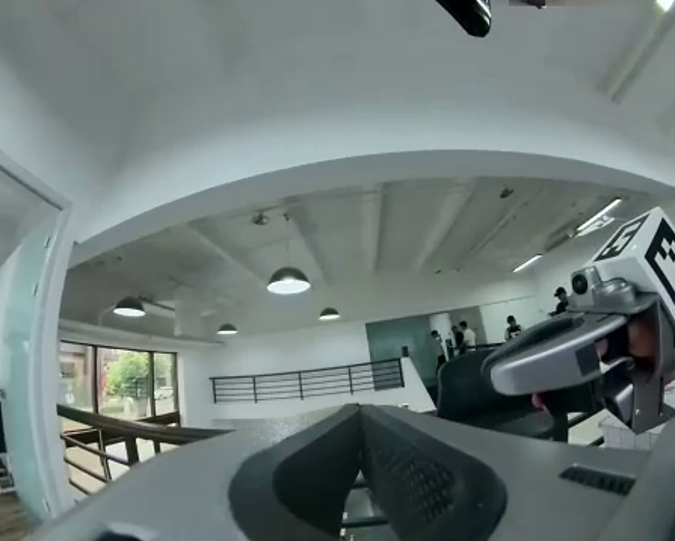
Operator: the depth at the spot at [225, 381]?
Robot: Somewhere near 5817 millimeters.
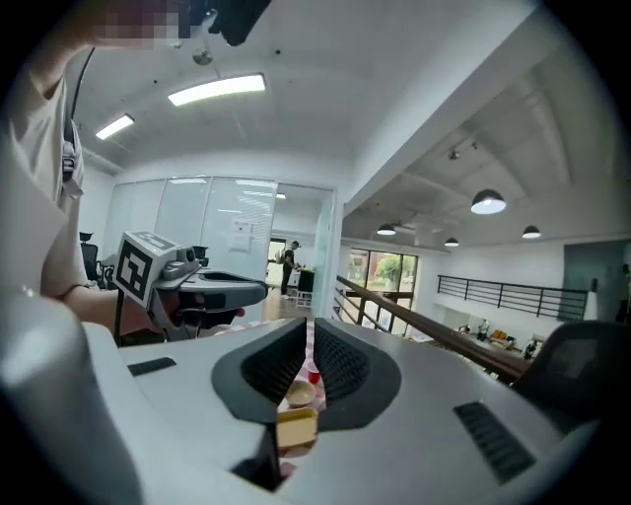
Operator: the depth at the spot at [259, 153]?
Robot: Somewhere near 2058 millimeters.
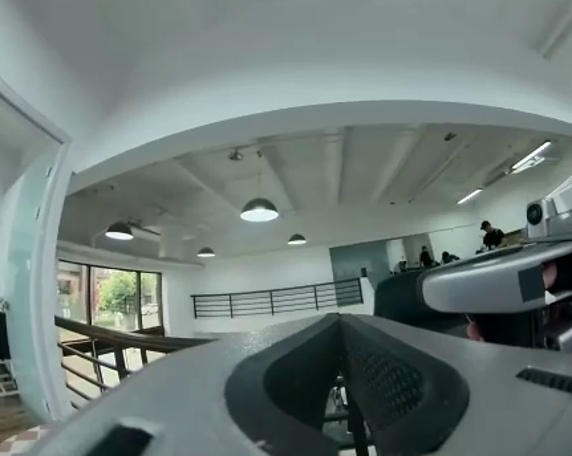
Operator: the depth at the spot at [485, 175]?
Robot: Somewhere near 3796 millimeters.
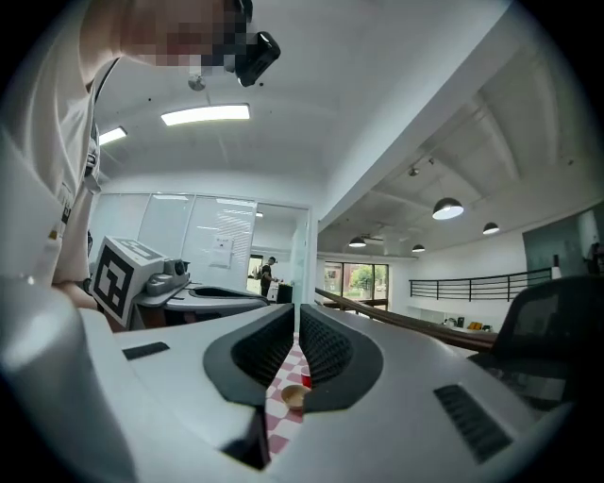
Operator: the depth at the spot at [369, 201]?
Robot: Somewhere near 3736 millimeters.
